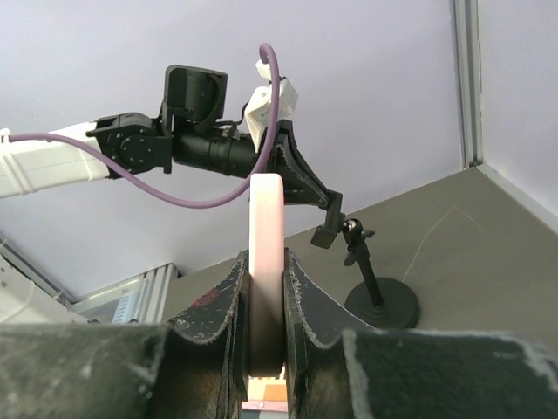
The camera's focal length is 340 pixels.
1. Say whether the spot at (146, 363) is located less than 6.3 centimetres from the camera that shot this.
yes
2. Give me the depth of the spot at (420, 320).
49.5 centimetres
3. Tell me how far into the scene the spot at (119, 241) sits, measured from the camera.
78.1 centimetres
4. the spot at (372, 294) or the spot at (165, 342) nearer to camera
the spot at (165, 342)
5. whats closer to the camera the spot at (216, 294) or the spot at (51, 247)
the spot at (216, 294)
